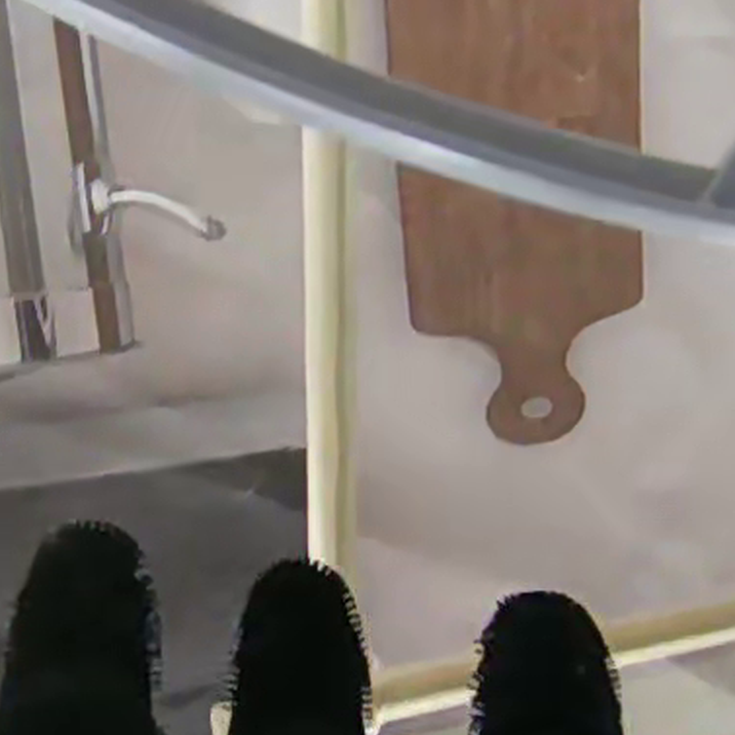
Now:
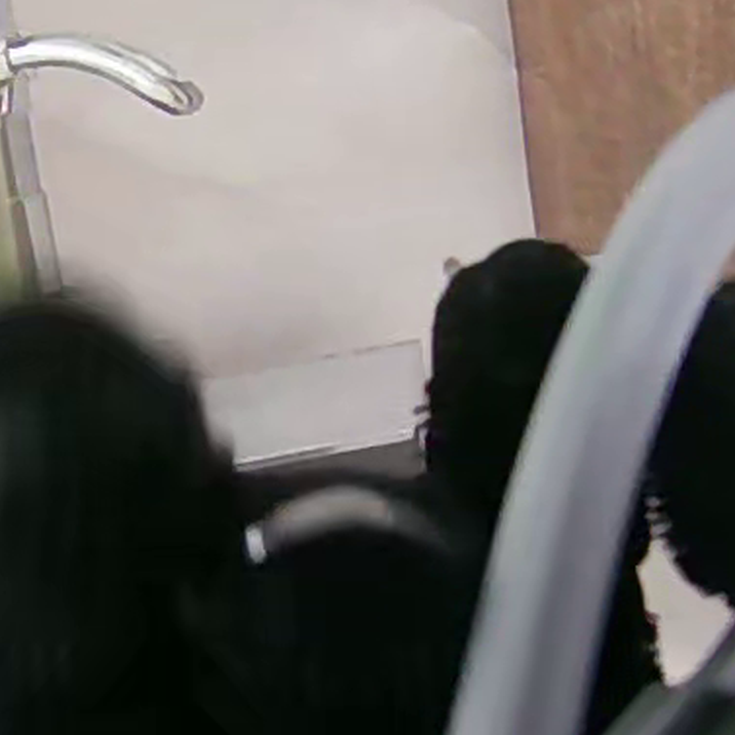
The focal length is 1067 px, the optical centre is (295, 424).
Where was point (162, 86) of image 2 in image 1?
[204, 223]
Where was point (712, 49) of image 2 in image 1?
[506, 223]
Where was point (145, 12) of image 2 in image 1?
[195, 179]
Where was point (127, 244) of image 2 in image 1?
[175, 316]
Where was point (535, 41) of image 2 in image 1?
[413, 213]
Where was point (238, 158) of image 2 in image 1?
[245, 269]
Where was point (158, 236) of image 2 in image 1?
[195, 313]
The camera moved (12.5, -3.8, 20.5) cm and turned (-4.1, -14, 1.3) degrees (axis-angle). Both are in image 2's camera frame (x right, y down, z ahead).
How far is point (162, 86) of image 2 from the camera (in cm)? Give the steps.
In image 1: (204, 223)
Lens distortion: small
With the camera's turn undone = (204, 223) rotated by (4.1, 14, -1.3) degrees = (462, 139)
Disparity in x = 462 - 162 = 300 px
Pixels from centre = 462 - 295 = 167 px
Depth = (focal length · move right - pixels from centre · move ahead) / disparity = (1067 · 12.5 - 167 · 20.5) / 300 = (13337.5 - 3423.5) / 300 = 9914 / 300 = 33.0 cm
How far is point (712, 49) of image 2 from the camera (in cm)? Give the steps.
In image 1: (506, 223)
Lens distortion: small
With the camera's turn undone = (506, 223) rotated by (4.1, 14, -1.3) degrees = (797, 113)
Disparity in x = 797 - 712 = 85 px
Pixels from centre = 797 - 295 = 502 px
Depth = (focal length · move right - pixels from centre · move ahead) / disparity = (1067 · 12.5 - 502 · 20.5) / 85 = (13337.5 - 10291) / 85 = 3046.5 / 85 = 35.8 cm
